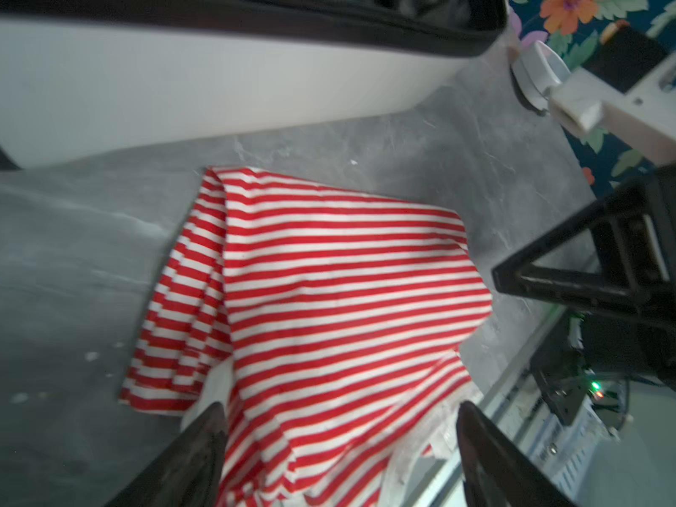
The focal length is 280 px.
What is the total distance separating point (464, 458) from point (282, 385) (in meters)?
0.106

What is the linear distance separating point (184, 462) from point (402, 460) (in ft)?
0.505

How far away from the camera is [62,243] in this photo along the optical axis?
0.152m

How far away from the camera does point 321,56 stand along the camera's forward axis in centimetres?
14.6

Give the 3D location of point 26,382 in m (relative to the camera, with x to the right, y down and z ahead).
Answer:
(-0.142, 0.055, 0.133)

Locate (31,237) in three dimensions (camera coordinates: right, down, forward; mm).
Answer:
(-154, -7, 147)

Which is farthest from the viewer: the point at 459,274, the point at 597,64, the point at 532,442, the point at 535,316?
the point at 535,316

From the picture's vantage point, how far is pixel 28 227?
0.148m

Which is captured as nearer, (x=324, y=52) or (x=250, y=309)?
(x=324, y=52)

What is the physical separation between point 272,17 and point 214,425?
0.138 metres

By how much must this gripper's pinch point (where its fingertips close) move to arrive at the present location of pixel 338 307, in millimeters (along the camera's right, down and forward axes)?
(-2, -18, 96)

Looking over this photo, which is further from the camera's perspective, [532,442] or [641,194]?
[532,442]

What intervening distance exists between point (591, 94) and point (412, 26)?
10.7 centimetres

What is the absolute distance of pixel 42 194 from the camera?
0.154m

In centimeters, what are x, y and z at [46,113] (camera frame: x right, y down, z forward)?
(-11.8, -5.3, 12.0)

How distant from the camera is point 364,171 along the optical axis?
253 millimetres

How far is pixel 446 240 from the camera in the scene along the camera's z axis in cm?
24.1

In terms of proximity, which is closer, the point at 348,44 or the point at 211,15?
the point at 211,15

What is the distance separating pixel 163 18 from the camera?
98mm

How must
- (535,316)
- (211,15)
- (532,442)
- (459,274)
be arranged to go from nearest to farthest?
(211,15)
(459,274)
(532,442)
(535,316)

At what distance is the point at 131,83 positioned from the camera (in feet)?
0.395

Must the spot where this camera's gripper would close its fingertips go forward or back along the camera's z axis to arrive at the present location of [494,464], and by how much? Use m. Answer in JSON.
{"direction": "back", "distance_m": 0.028}

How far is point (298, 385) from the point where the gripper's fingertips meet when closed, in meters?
0.078

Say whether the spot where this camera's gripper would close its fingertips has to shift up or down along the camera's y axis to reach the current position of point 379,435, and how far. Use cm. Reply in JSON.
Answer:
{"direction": "down", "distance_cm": 5.9}

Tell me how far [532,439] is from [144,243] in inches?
13.83

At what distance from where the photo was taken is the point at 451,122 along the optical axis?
331 mm
